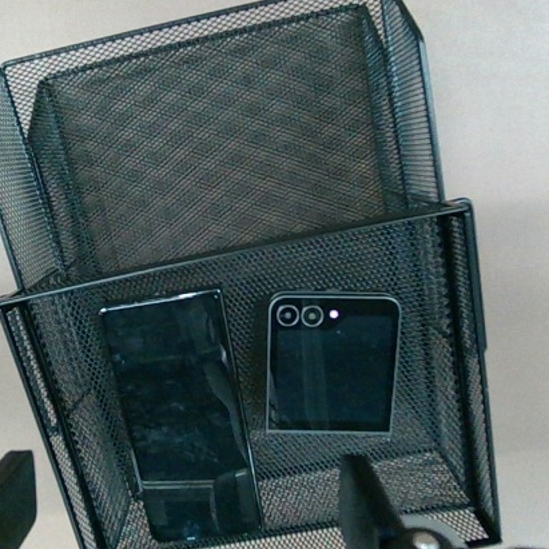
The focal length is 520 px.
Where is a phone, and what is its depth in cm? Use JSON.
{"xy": [331, 342], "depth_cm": 28.0}
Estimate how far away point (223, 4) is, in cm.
37.3
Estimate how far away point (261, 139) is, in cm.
39.1
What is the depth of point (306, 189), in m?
0.398
